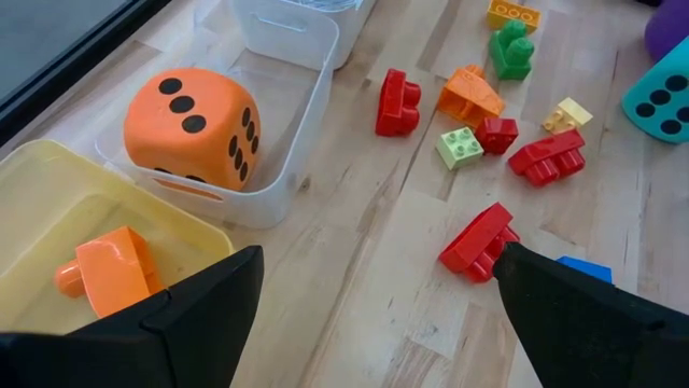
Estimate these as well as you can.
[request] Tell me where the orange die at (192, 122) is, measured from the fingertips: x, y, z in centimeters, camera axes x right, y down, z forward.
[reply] (-12.2, -7.3, 14.1)
